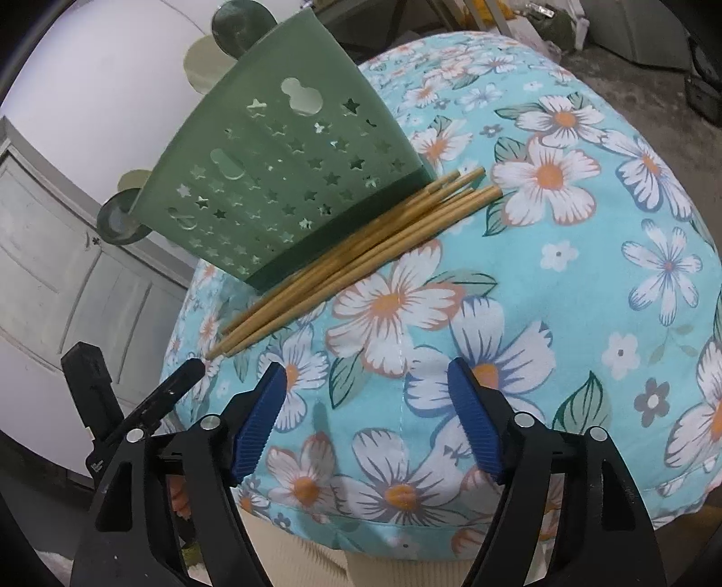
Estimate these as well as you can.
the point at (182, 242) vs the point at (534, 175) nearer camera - the point at (534, 175)
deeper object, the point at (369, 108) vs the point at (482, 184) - the point at (482, 184)
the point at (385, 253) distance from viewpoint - 0.16 metres
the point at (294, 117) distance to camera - 0.12 metres
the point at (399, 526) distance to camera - 0.10 metres
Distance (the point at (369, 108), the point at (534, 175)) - 0.10 metres
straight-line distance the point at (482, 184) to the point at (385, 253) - 0.07 metres
